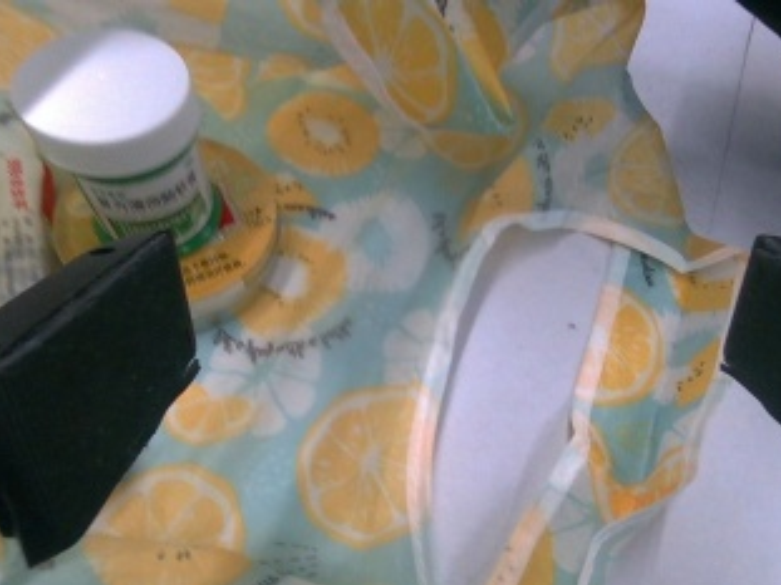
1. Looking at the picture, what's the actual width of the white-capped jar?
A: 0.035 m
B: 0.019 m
A
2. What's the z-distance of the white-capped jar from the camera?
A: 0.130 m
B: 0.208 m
A
